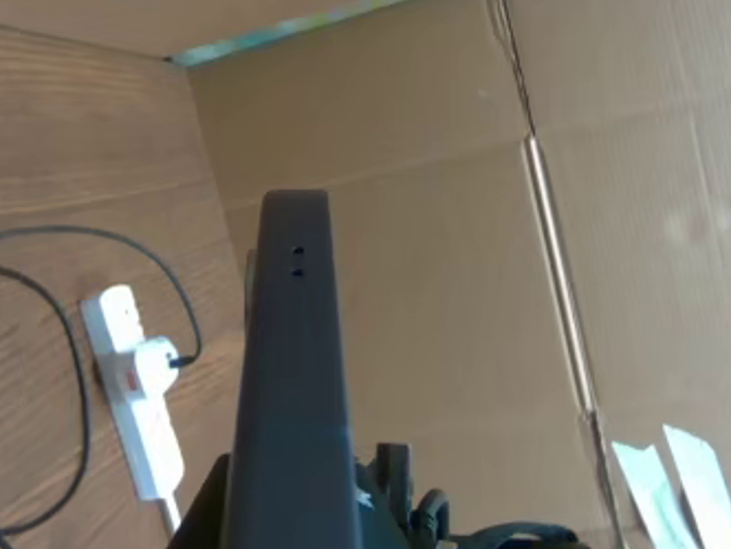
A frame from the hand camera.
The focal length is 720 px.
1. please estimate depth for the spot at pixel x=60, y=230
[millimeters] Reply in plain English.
The camera sees the spot at pixel x=60, y=230 at a depth of 639 mm.
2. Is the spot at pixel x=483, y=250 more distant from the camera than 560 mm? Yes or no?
yes
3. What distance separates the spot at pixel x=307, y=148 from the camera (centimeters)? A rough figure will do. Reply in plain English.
The camera is separated from the spot at pixel x=307, y=148 by 100 cm.
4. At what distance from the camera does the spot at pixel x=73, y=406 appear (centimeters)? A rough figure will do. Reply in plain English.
Seen from the camera, the spot at pixel x=73, y=406 lies at a depth of 61 cm.
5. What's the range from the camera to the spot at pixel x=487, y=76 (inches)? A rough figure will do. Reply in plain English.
Looking through the camera, the spot at pixel x=487, y=76 is about 37 in away.
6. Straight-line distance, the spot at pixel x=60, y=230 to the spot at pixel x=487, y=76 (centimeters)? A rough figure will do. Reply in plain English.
The distance from the spot at pixel x=60, y=230 to the spot at pixel x=487, y=76 is 58 cm.
